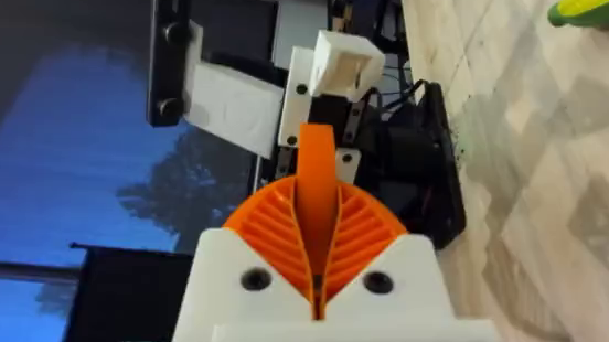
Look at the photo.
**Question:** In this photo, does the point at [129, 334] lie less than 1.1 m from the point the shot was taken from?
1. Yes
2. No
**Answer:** 2

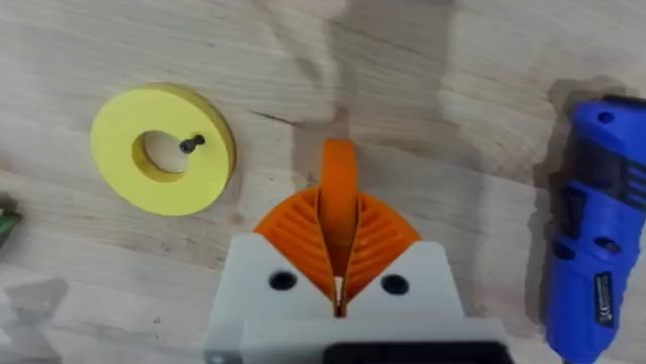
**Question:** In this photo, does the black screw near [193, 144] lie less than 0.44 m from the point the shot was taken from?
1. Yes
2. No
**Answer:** 1

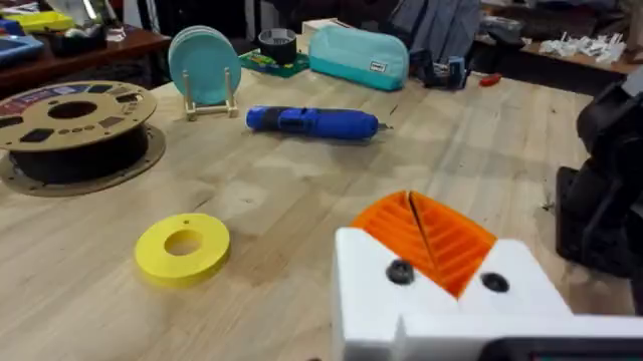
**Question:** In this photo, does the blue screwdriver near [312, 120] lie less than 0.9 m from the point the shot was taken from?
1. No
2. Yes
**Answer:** 2

